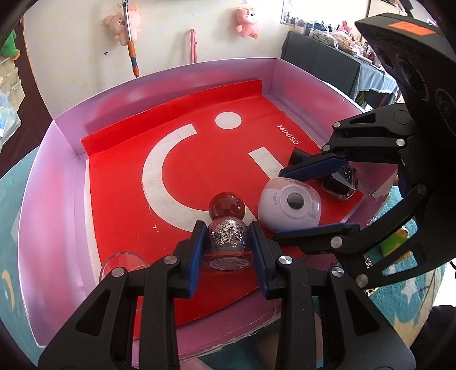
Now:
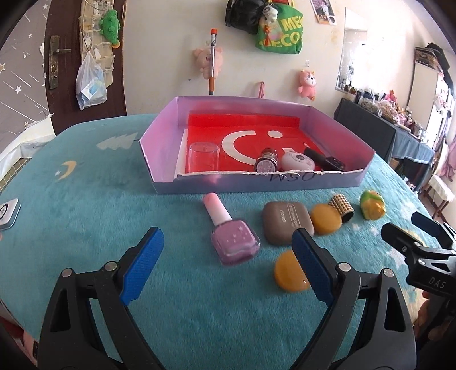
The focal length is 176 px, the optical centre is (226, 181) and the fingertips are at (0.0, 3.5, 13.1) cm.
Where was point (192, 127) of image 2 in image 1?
[93, 156]
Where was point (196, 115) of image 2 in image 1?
[94, 134]
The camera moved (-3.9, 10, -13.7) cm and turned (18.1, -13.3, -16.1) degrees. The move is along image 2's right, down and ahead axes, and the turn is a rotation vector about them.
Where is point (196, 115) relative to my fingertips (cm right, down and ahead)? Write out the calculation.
Same point in image 1: (94, 134)
Lens distortion: too large to triangulate
Estimated depth ≈ 33.1 cm
Right of the camera ≈ -5.9 cm
Down from the camera ≈ -13.3 cm
Offset = (right, down, depth) − fingertips = (-5.9, -13.3, 33.1) − (0.0, 3.5, 13.1) = (-5.9, -16.8, 20.0) cm
Between the fingers? no
